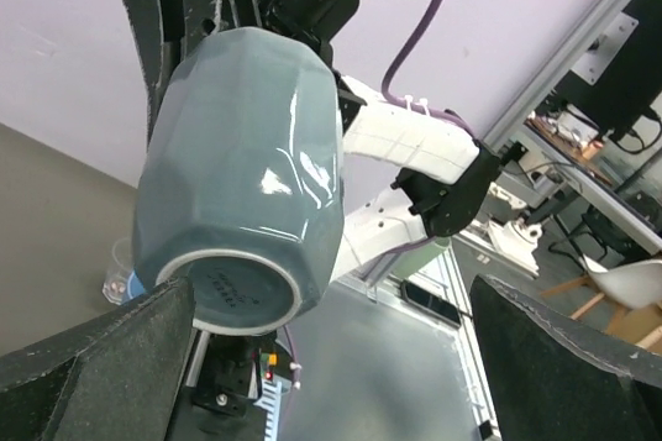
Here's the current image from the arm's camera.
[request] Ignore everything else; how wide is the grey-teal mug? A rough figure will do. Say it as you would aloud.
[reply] seven centimetres
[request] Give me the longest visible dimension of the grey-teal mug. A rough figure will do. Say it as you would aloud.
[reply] twelve centimetres
